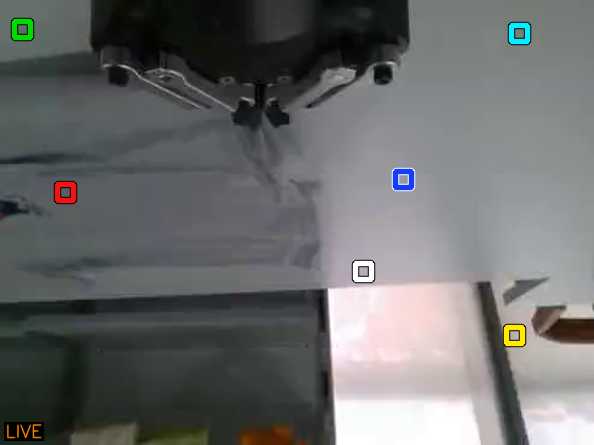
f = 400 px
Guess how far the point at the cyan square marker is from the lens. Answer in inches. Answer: Approx. 8.6 inches
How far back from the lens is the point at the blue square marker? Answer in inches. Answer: Approx. 13.6 inches
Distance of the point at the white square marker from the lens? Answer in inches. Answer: Approx. 21.8 inches
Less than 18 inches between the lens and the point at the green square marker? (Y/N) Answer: Y
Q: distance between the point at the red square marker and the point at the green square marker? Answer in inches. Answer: Approx. 5.5 inches
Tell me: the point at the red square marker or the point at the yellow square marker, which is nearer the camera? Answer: The point at the red square marker
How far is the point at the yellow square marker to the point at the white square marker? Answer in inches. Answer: Approx. 56.1 inches
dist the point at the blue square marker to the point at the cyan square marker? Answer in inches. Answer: Approx. 5.8 inches
